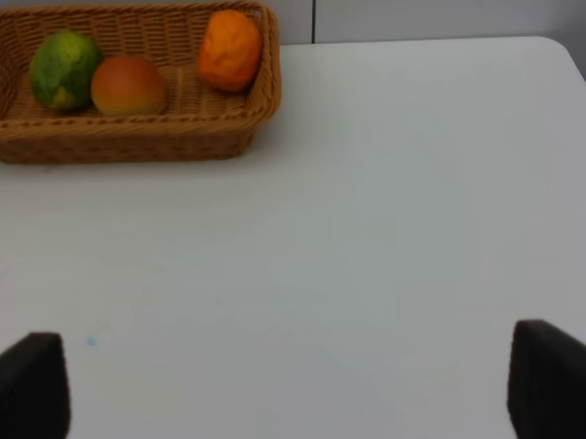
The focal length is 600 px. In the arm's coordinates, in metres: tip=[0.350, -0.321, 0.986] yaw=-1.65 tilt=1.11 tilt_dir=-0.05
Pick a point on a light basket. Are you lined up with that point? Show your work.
Light basket: pixel (120, 142)
Spot straight below the gripper: below the picture
Error right in the picture ≈ -0.141 m
Error up in the picture ≈ 0.323 m
Picture right, in the arm's axes = (cos(yaw), sin(yaw)) = (cos(-1.65), sin(-1.65)) = (-0.079, -0.997)
Picture up, in the arm's axes = (-sin(yaw), cos(yaw)) = (0.997, -0.079)
Move = error right · picture right + error up · picture up = -0.141 · (-0.079, -0.997) + 0.323 · (0.997, -0.079) = (0.333, 0.115) m
Goal = tip + move = (0.350, -0.321) + (0.333, 0.115) = (0.683, -0.206) m
Length of the move = √(0.333² + 0.115²) = 0.352 m
Lined up (within 0.02 m)? 0.352 ≥ 0.02, so no
